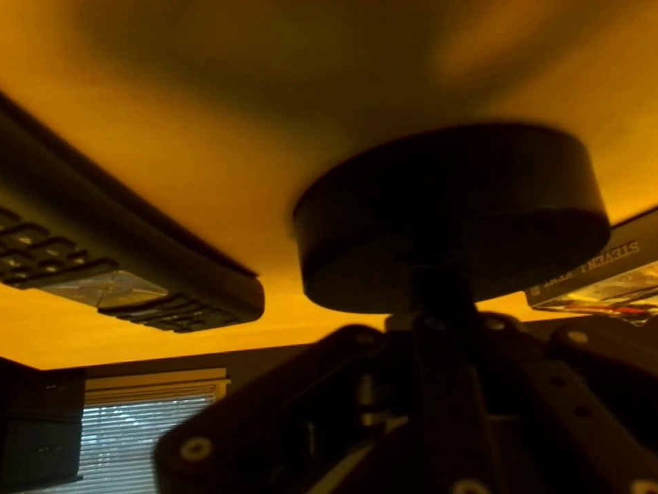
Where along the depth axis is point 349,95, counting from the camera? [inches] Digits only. 5
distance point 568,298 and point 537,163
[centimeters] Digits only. 16
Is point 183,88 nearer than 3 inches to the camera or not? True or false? false
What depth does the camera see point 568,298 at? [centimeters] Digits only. 28
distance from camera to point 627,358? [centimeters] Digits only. 11
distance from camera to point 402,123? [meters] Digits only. 0.15
